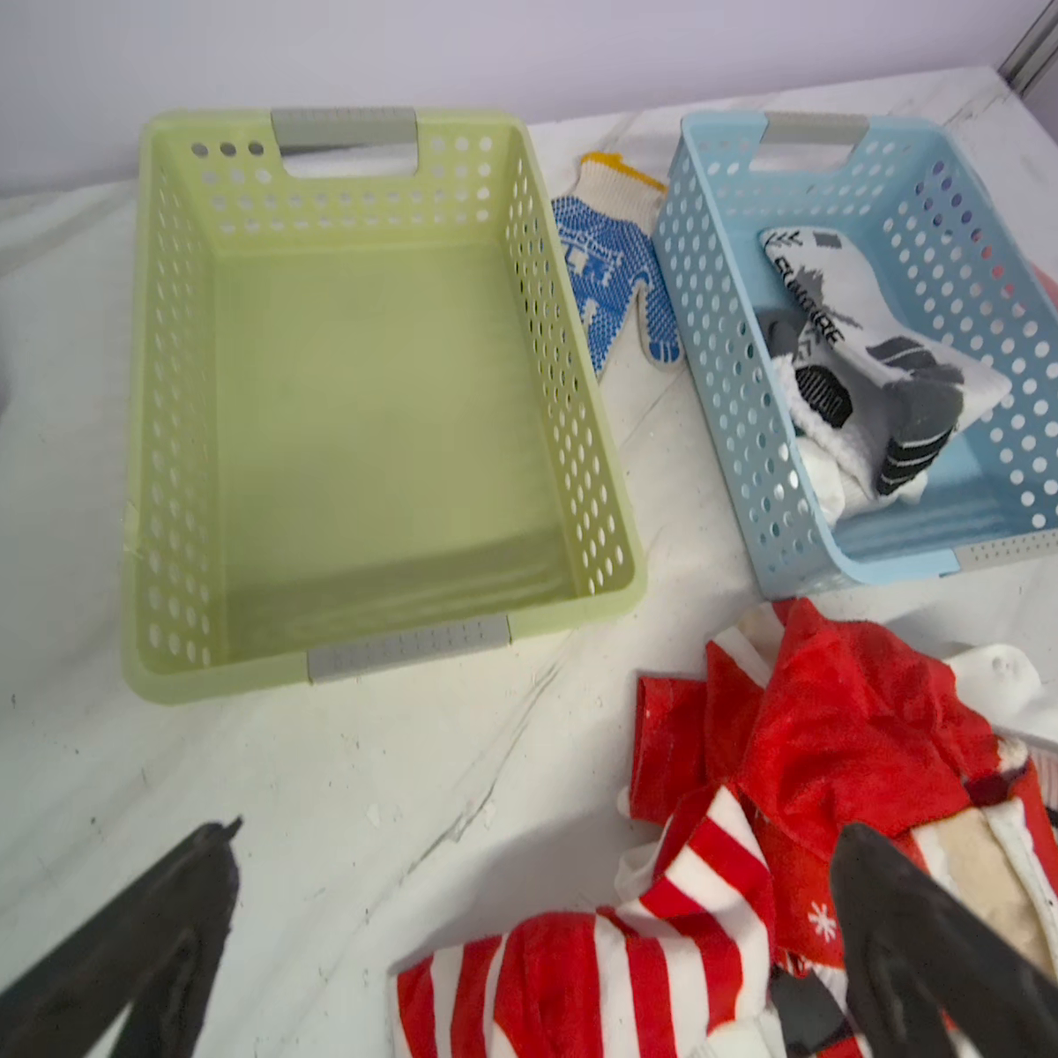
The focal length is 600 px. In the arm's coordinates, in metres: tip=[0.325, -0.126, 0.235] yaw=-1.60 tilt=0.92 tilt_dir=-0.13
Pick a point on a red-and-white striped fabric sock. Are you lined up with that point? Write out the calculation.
Red-and-white striped fabric sock: at (628, 979)
Spot straight below the gripper: (481, 835)
Gap right in the picture ≈ 0.054 m
Gap up in the picture ≈ -0.044 m
Picture right, in the arm's axes = (cos(yaw), sin(yaw)) = (cos(-1.60), sin(-1.60)) = (-0.029, -1.000)
Picture up, in the arm's axes = (-sin(yaw), cos(yaw)) = (1.000, -0.029)
Move = gap right · picture right + gap up · picture up = 0.054 · (-0.029, -1.000) + (-0.044) · (1.000, -0.029) = (-0.046, -0.053) m
New position = tip + move = (0.325, -0.126) + (-0.046, -0.053) = (0.279, -0.179) m
Distance to move = √((-0.046)² + (-0.053)²) = 0.070 m
Lined up (within 0.02 m)? 0.070 ≥ 0.02, so no
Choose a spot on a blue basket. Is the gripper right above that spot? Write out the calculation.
Blue basket: at (1039, 482)
Spot straight below the gripper: (481, 835)
Gap right in the picture ≈ 0.347 m
Gap up in the picture ≈ 0.187 m
Picture right, in the arm's axes = (cos(yaw), sin(yaw)) = (cos(-1.60), sin(-1.60)) = (-0.029, -1.000)
Picture up, in the arm's axes = (-sin(yaw), cos(yaw)) = (1.000, -0.029)
Move = gap right · picture right + gap up · picture up = 0.347 · (-0.029, -1.000) + 0.187 · (1.000, -0.029) = (0.177, -0.352) m
New position = tip + move = (0.325, -0.126) + (0.177, -0.352) = (0.502, -0.478) m
Distance to move = √(0.177² + (-0.352)²) = 0.394 m
Lined up (within 0.02 m)? 0.394 ≥ 0.02, so no
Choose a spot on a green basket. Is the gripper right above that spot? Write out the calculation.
Green basket: at (381, 509)
Spot straight below the gripper: (481, 835)
Gap right in the picture ≈ -0.063 m
Gap up in the picture ≈ 0.156 m
Picture right, in the arm's axes = (cos(yaw), sin(yaw)) = (cos(-1.60), sin(-1.60)) = (-0.029, -1.000)
Picture up, in the arm's axes = (-sin(yaw), cos(yaw)) = (1.000, -0.029)
Move = gap right · picture right + gap up · picture up = -0.063 · (-0.029, -1.000) + 0.156 · (1.000, -0.029) = (0.158, 0.058) m
New position = tip + move = (0.325, -0.126) + (0.158, 0.058) = (0.483, -0.068) m
Distance to move = √(0.158² + 0.058²) = 0.168 m
Lined up (within 0.02 m)? 0.168 ≥ 0.02, so no
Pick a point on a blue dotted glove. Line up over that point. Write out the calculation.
Blue dotted glove: at (604, 218)
Spot straight below the gripper: (481, 835)
Gap right in the picture ≈ 0.075 m
Gap up in the picture ≈ 0.383 m
Picture right, in the arm's axes = (cos(yaw), sin(yaw)) = (cos(-1.60), sin(-1.60)) = (-0.029, -1.000)
Picture up, in the arm's axes = (-sin(yaw), cos(yaw)) = (1.000, -0.029)
Move = gap right · picture right + gap up · picture up = 0.075 · (-0.029, -1.000) + 0.383 · (1.000, -0.029) = (0.381, -0.086) m
New position = tip + move = (0.325, -0.126) + (0.381, -0.086) = (0.706, -0.212) m
Distance to move = √(0.381² + (-0.086)²) = 0.391 m
Lined up already (within 0.02 m)? 0.391 ≥ 0.02, so no
